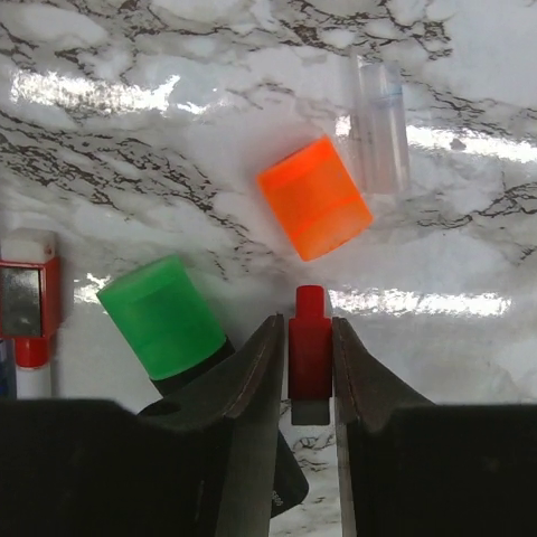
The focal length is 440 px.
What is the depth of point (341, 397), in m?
0.084
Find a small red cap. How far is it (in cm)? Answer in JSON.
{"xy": [310, 352], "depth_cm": 13.8}
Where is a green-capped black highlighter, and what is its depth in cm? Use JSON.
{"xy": [163, 317], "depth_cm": 13.2}
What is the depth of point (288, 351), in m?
0.150
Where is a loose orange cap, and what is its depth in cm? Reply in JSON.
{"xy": [314, 198], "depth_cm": 13.3}
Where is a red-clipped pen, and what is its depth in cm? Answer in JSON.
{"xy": [26, 297], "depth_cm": 12.4}
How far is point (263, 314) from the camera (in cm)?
15.3
